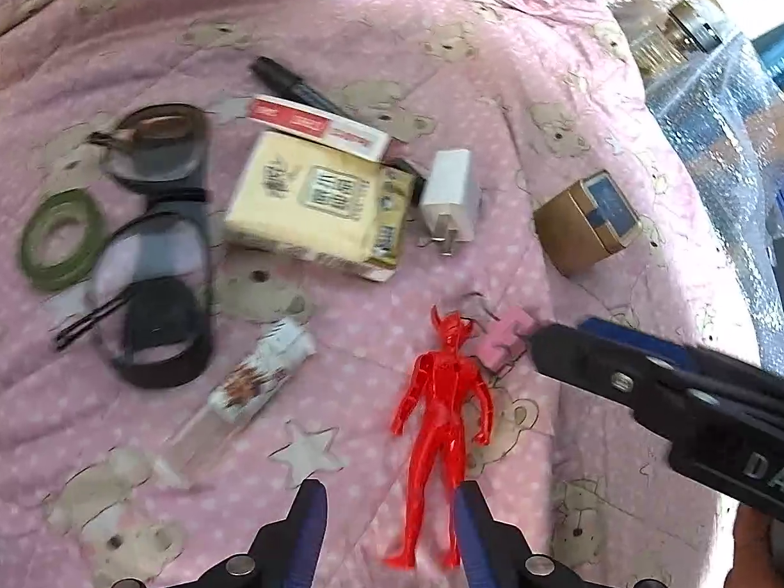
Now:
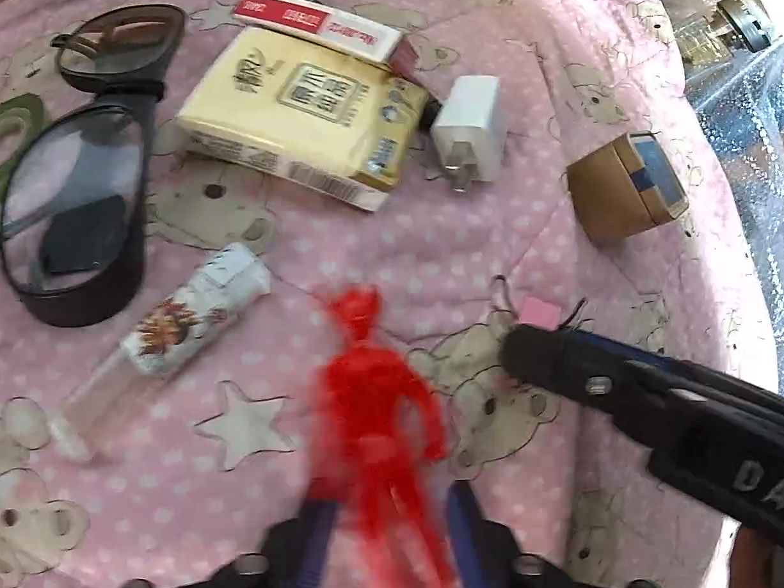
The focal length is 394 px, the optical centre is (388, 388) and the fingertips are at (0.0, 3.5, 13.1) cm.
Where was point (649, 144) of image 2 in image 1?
[602, 183]
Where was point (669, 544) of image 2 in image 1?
[659, 520]
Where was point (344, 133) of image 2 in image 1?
[355, 226]
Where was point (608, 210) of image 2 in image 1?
[571, 245]
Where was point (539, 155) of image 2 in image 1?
[509, 205]
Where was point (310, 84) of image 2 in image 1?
[323, 186]
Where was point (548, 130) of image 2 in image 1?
[515, 183]
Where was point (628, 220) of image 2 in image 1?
[588, 252]
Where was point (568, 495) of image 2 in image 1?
[547, 485]
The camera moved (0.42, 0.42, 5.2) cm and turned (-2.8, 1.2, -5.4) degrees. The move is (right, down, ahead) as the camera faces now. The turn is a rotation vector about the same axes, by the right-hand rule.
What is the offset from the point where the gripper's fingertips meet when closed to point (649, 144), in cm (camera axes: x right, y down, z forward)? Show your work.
Same point in image 1: (602, 183)
Lens distortion: too large to triangulate
Depth by eye ≈ 15.4 cm
Right of the camera ≈ 14.9 cm
Down from the camera ≈ -13.9 cm
Offset = (right, down, depth) - fingertips = (14.9, -13.9, 15.4) - (0.0, 3.5, 13.1) = (14.9, -17.4, 2.3) cm
Would closing now pinch that exact spot? no
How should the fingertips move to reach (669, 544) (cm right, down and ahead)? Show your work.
Same point in image 1: (659, 520)
Lens distortion: too large to triangulate
Depth by eye ≈ 22.8 cm
Right of the camera ≈ 21.6 cm
Down from the camera ≈ 12.0 cm
Offset = (right, down, depth) - fingertips = (21.6, 12.0, 22.8) - (0.0, 3.5, 13.1) = (21.6, 8.5, 9.7) cm
Would closing now pinch that exact spot? no
